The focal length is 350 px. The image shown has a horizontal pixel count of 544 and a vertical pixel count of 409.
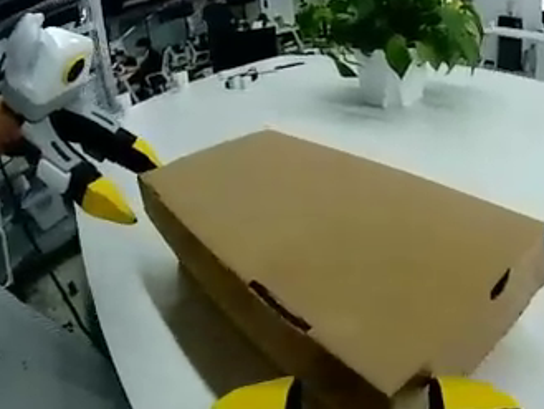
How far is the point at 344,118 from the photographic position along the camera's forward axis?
0.66 m

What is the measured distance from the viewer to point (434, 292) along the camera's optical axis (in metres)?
0.13

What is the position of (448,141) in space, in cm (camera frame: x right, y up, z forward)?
(27.2, 10.4, 49.1)

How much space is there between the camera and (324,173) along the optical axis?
248 mm

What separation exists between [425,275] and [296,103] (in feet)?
2.43

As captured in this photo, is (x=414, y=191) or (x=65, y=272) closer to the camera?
(x=414, y=191)

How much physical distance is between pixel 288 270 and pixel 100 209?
0.570 feet

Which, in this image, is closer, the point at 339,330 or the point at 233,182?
the point at 339,330

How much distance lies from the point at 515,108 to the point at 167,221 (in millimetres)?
700

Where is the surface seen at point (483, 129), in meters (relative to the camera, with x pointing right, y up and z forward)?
(0.354, 0.136, 0.510)

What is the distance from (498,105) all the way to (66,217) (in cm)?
246.8

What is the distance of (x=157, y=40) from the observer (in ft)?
19.22

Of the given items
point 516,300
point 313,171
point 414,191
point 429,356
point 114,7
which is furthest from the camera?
point 114,7

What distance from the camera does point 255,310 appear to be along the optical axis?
15.8 cm

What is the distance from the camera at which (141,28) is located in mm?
5701

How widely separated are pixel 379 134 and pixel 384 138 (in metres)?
0.02

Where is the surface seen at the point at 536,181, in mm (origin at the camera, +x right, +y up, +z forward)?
(331, 36, 350)

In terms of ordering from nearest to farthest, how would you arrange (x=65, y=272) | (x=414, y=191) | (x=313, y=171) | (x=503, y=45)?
(x=414, y=191) < (x=313, y=171) < (x=65, y=272) < (x=503, y=45)

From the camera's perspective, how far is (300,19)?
24.84 inches

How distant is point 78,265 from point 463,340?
2241 millimetres

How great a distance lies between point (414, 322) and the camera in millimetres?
117

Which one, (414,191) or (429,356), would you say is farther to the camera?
(414,191)

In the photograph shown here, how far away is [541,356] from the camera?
17.1 cm
